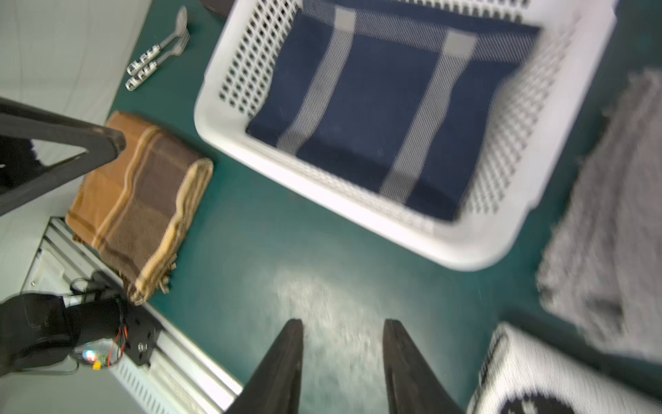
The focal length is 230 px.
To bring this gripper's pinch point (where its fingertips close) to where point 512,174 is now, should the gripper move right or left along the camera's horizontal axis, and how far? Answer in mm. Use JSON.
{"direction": "right", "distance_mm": 139}

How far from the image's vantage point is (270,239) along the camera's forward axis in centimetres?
34.7

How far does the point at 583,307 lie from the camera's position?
0.209 m

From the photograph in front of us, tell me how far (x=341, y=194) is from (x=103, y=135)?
0.180m

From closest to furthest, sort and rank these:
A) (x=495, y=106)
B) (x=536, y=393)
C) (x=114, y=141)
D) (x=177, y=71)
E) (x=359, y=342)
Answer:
(x=114, y=141) < (x=536, y=393) < (x=495, y=106) < (x=359, y=342) < (x=177, y=71)

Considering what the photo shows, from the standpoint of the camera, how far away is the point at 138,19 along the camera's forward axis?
498 millimetres

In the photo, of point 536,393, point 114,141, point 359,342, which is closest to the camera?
point 114,141

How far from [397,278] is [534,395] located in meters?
0.145

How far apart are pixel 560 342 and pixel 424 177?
0.659 ft

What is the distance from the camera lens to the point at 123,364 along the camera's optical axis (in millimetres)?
402

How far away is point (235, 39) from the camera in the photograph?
11.00 inches

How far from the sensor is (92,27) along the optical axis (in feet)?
1.477

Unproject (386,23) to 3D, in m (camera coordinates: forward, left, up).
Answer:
(0.294, -0.070, 0.215)

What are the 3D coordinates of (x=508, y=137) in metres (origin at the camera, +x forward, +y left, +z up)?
(0.214, -0.163, 0.059)

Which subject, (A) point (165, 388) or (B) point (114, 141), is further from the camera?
(A) point (165, 388)

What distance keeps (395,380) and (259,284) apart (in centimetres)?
29.8

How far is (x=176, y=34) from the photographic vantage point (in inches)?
18.13

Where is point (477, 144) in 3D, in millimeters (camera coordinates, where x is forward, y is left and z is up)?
(241, -152, 59)

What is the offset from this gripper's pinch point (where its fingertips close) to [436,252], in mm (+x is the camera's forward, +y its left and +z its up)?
(91, -79, 16)

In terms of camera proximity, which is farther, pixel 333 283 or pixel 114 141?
pixel 333 283

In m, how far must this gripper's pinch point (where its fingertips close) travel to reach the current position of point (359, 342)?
0.225

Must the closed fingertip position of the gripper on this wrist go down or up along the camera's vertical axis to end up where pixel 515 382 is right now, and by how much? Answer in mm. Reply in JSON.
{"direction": "down", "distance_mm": 96}

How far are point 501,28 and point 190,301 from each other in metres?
0.534

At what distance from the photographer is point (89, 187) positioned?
1.427 feet

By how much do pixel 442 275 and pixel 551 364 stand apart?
10.7 centimetres

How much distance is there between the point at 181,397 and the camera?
1.163 ft

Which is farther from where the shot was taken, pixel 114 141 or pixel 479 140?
pixel 479 140
